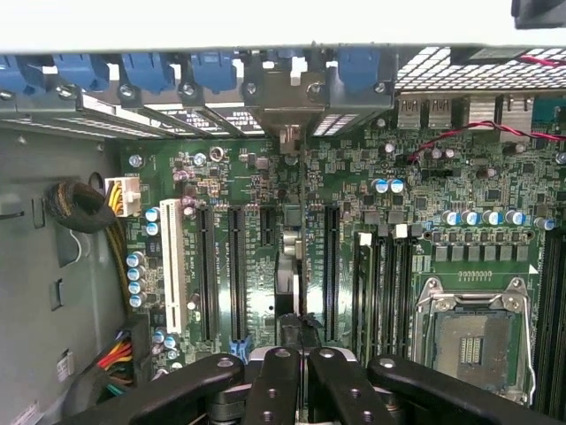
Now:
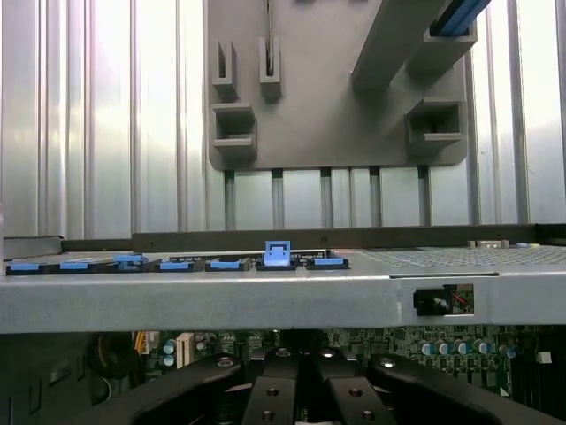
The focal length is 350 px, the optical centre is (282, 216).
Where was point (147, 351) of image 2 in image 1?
[125, 214]
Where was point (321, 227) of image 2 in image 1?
hidden
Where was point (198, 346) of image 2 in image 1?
[186, 211]
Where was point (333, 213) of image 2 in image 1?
hidden
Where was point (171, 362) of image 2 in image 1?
[155, 231]
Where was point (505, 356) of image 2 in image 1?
[540, 229]
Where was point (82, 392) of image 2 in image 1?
[43, 244]
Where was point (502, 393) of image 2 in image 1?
[531, 271]
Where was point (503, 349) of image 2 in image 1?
[539, 221]
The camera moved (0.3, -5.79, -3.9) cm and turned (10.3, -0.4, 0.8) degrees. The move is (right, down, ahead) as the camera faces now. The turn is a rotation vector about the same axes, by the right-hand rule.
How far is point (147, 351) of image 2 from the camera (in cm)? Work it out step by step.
Same point in image 1: (125, 214)
Lens distortion: small
Without the rotation = (125, 214) rotated by (-10.3, 0.4, -0.8) degrees = (126, 280)
Disparity in y = 280 - 351 = -71 px
Pixels from centre = 280 - 216 = 64 px
Depth = (focal length * move down - pixels from centre * move ahead) / disparity = (350 * (-5.79) - 64 * (-3.9)) / (-71) = (-2026.5 - (-249.6)) / (-71) = -1776.9 / (-71) = 25.0 cm
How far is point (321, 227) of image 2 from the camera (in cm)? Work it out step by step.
Same point in image 1: hidden, so can't triangulate
Depth ≈ 28.4 cm
